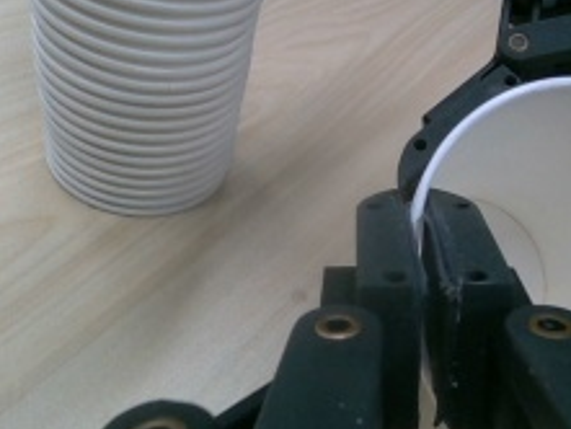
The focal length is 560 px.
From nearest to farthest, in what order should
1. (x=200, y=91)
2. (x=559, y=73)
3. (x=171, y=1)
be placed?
(x=559, y=73), (x=171, y=1), (x=200, y=91)

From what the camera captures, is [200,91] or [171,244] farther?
[171,244]

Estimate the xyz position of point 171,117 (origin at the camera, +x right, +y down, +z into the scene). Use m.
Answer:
(-0.037, -0.033, 0.194)

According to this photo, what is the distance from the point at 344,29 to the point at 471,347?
1.071 feet

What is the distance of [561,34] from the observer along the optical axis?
132 mm

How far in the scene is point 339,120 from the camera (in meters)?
0.296

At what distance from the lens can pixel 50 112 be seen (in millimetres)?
205

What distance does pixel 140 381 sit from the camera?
0.594 ft

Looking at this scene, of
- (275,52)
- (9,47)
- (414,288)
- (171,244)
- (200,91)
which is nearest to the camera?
(414,288)

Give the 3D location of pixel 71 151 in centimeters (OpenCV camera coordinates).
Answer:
(-7.5, -2.2, 20.8)

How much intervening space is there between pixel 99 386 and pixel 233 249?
7.0cm

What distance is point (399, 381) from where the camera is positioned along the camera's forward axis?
7.5 centimetres

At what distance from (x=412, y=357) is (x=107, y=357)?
0.134 metres

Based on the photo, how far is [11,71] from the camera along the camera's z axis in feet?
0.876

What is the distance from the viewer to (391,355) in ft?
0.245

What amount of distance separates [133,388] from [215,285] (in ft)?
0.152

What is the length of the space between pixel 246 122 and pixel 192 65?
0.317 feet

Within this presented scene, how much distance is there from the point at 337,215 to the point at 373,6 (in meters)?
0.221

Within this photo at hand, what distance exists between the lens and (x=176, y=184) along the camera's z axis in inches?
8.62

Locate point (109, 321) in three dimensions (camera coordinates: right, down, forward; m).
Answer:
(-0.056, 0.035, 0.193)

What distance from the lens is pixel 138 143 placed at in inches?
7.88

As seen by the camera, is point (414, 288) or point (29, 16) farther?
point (29, 16)

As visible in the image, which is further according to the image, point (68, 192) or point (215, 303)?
point (68, 192)
